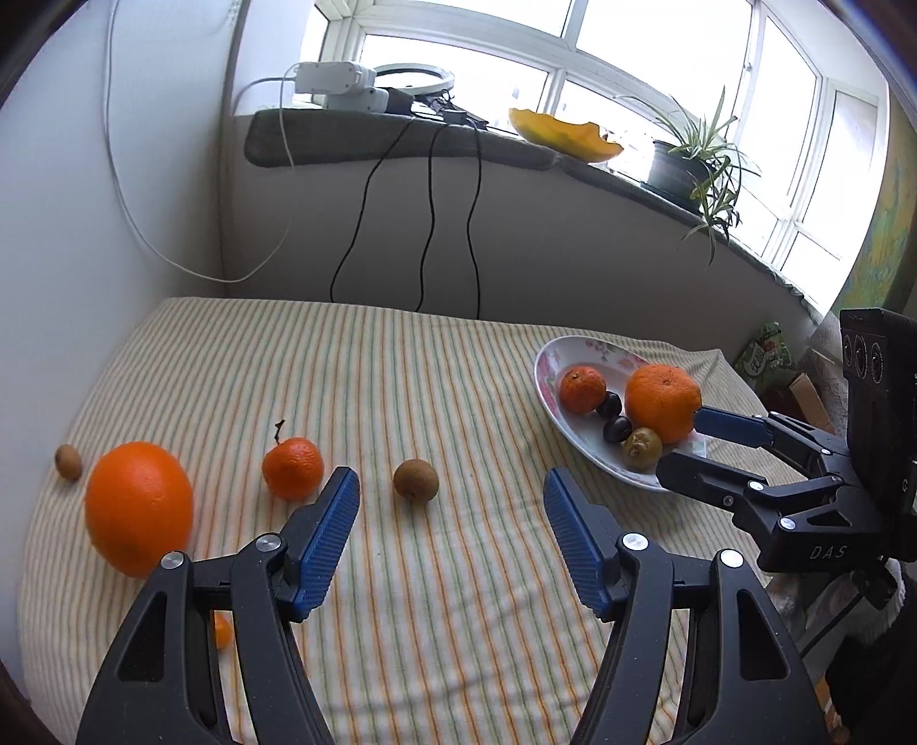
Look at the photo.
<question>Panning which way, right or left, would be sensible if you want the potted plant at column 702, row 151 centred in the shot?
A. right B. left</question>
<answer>A</answer>
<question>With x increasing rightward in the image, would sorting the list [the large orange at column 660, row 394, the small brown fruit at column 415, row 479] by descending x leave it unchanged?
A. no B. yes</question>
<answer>B</answer>
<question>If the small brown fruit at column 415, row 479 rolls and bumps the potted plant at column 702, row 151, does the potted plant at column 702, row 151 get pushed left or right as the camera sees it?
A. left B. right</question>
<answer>B</answer>
